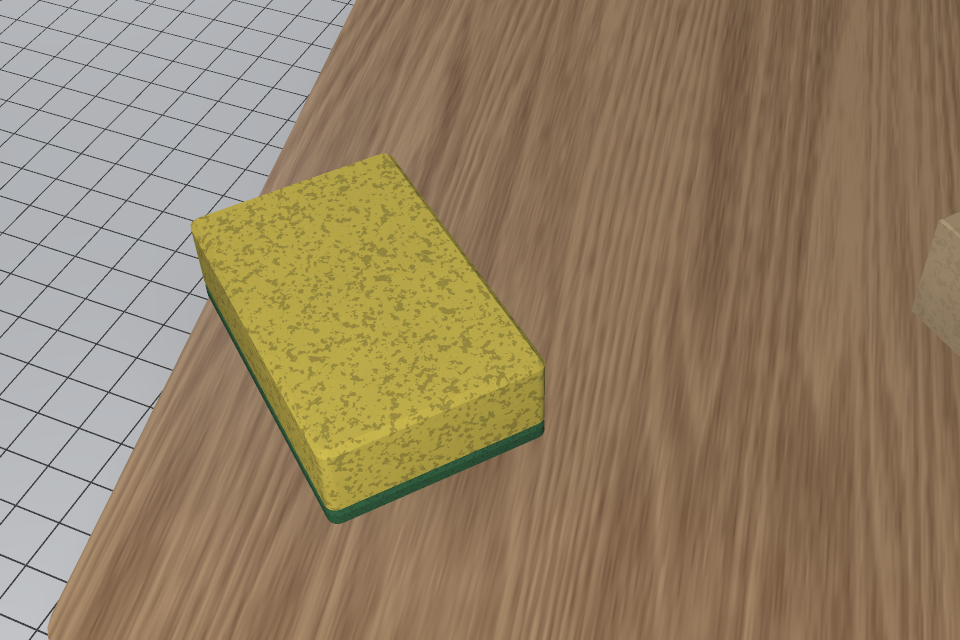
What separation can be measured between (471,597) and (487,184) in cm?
17.9

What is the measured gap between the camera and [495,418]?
0.400m

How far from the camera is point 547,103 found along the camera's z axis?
1.755ft

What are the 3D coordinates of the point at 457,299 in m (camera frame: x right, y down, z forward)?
(-0.007, -0.006, 0.413)

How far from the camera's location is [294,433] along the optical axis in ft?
1.302

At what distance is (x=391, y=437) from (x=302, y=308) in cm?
5.7

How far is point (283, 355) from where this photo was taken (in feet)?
1.311

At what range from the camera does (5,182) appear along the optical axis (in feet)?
1.690

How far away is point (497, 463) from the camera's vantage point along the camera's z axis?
16.26 inches

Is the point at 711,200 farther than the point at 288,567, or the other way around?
the point at 711,200

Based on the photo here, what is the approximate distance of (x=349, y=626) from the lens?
376 millimetres

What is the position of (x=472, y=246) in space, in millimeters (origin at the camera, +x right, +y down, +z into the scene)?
(-3, -27, 480)

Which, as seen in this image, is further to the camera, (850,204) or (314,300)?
(850,204)

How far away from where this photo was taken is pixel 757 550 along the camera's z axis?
1.276 ft

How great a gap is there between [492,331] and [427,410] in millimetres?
36

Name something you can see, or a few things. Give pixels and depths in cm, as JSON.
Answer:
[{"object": "sponge", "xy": [369, 335], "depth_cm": 40.4}]

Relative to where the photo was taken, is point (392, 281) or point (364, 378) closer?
point (364, 378)

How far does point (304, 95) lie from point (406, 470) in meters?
0.210
